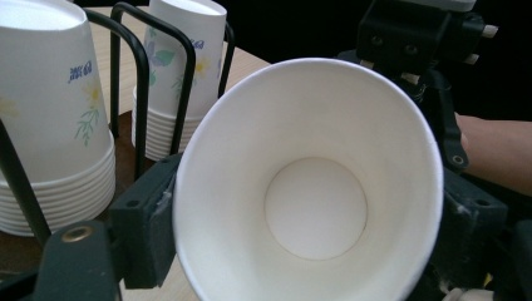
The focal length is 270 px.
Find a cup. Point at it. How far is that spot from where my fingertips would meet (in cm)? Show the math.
Where the fingertips would meet: at (290, 166), depth ≈ 11.2 cm
Cup: at (314, 188), depth ≈ 10.8 cm
Ahead = object depth − fingertip depth = 10.8 − 11.2 = -0.4 cm
Right of the fingertips ≈ 0.9 cm
Down from the fingertips ≈ 0.9 cm
Total distance = √(ahead² + right² + down²) = √((-0.4)² + 0.9² + 0.9²) = 1.3 cm
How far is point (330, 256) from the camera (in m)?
0.100
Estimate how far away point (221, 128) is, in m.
0.081
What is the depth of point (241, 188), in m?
0.095
